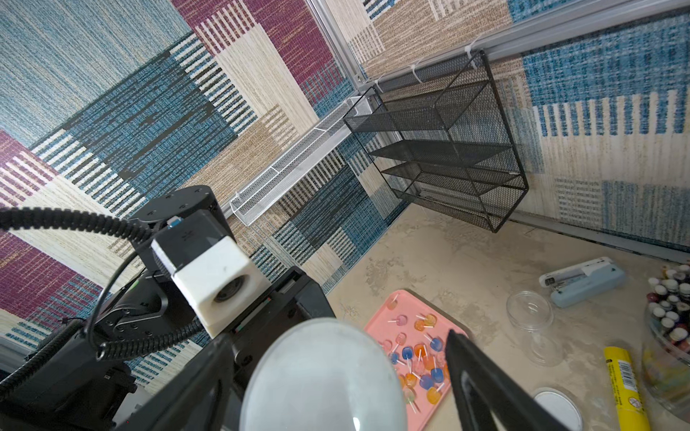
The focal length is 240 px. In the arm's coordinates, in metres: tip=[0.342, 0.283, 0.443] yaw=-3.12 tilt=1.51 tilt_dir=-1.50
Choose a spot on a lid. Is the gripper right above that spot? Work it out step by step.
Lid: at (320, 377)
Spot straight below the gripper: (342, 351)
Offset right in the image ≈ -0.004 m
Offset up in the image ≈ -0.011 m
Image right, in the arm's axes = (cos(yaw), sin(yaw)) = (cos(-3.12), sin(-3.12)) = (-1.000, -0.022)
Image up, in the arm's axes = (-sin(yaw), cos(yaw)) = (0.022, -1.000)
Move = offset right × image right + offset up × image up = -0.004 × (-1.000, -0.022) + (-0.011) × (0.022, -1.000) = (0.004, 0.011) m
Goal = tip + move = (0.342, 0.283) + (0.004, 0.011) = (0.346, 0.294) m
Distance to move = √(0.004² + 0.011²) = 0.012 m
Lined up (within 0.02 m)? 0.012 < 0.02, so yes
